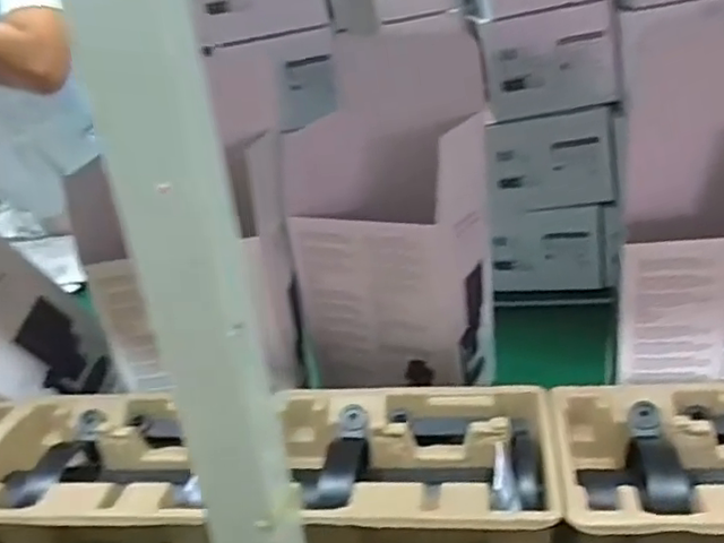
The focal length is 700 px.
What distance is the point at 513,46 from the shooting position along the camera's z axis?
0.789 meters

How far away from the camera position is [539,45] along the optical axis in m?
0.787

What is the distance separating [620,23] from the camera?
2.485ft

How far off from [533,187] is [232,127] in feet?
1.224

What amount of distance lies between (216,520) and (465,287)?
1.100ft

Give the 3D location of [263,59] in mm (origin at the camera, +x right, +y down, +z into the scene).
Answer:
(-119, -256, 850)

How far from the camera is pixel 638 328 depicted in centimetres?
53.4

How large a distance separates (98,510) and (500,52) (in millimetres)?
616

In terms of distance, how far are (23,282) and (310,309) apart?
25.8 cm

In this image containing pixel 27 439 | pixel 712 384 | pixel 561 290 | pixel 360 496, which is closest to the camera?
pixel 360 496

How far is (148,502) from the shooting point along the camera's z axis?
496 millimetres

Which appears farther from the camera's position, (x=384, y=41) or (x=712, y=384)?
(x=384, y=41)

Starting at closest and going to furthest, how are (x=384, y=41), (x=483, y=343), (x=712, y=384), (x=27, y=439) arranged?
(x=712, y=384) < (x=27, y=439) < (x=483, y=343) < (x=384, y=41)

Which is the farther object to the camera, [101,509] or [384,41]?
[384,41]

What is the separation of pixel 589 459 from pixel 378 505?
187 mm

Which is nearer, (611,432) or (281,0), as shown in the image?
(611,432)

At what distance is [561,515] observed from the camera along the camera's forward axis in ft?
1.447

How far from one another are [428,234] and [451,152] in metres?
0.072

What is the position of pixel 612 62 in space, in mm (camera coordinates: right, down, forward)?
(283, -236, 768)

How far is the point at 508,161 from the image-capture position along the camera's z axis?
82.8 centimetres

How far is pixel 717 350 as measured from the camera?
52.6 centimetres

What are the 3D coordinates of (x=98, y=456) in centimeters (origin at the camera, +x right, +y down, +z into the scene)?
(-21.9, 15.4, 59.7)

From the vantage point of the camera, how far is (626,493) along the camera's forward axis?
0.446m
